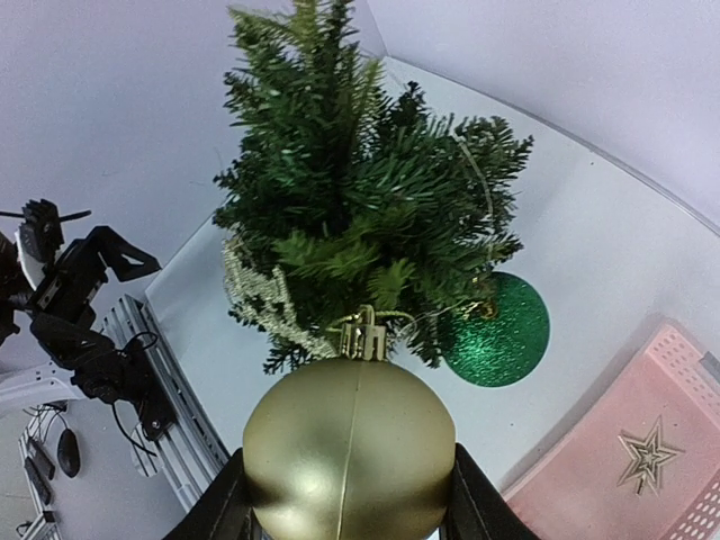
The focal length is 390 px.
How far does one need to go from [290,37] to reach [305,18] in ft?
0.06

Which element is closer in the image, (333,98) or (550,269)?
(333,98)

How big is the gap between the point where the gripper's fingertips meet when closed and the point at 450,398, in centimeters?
38.0

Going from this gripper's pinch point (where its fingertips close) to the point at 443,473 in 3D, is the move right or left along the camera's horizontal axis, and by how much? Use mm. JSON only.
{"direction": "right", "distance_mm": 20}

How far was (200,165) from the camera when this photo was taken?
64.1 centimetres

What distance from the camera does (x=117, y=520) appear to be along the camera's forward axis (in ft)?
1.69

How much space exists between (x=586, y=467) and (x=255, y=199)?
433 mm

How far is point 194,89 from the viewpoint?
544 mm

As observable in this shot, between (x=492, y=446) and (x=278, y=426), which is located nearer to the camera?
(x=278, y=426)

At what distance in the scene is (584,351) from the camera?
0.40 meters

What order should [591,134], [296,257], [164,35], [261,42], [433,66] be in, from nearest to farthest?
[296,257], [261,42], [164,35], [591,134], [433,66]

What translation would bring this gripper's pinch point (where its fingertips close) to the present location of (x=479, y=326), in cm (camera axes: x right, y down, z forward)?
(7.4, -2.0, 12.1)

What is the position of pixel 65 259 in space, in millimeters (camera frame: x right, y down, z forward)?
(-282, -11, 309)

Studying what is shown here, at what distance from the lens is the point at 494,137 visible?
20.1cm

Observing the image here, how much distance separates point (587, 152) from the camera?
0.49 meters

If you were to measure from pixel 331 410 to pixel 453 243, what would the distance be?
5.52 inches

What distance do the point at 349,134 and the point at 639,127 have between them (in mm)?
458

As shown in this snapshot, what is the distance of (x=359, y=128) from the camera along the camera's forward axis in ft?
0.68

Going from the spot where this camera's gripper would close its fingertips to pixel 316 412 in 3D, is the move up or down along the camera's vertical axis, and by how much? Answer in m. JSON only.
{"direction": "up", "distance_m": 0.023}

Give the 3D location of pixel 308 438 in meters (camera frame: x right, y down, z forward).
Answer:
(-0.009, 0.033, 0.072)

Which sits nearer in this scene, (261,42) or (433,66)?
(261,42)

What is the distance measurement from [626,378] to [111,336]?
87.2cm

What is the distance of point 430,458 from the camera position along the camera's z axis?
73 millimetres

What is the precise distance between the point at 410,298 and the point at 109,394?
1.762 feet

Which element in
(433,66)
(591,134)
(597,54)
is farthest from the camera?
(433,66)

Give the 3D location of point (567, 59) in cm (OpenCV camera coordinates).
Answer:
(29.5, -29.0, 42.0)

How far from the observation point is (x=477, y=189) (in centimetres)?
20.7
